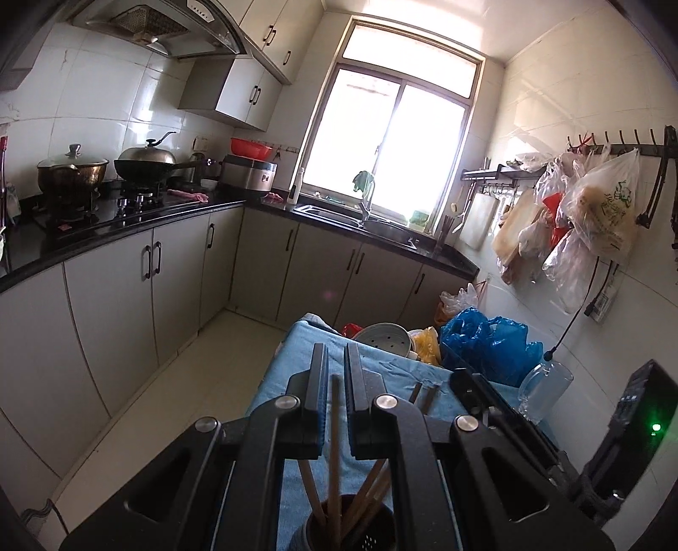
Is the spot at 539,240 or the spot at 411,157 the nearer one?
the spot at 539,240
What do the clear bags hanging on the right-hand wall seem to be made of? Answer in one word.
Plastic
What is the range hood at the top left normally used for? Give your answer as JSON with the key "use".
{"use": "drawing away smoke, steam and smells from cooking"}
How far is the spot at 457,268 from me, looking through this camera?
141.9 cm
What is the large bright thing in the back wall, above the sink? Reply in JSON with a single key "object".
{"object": "window"}
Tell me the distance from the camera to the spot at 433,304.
150.2 cm
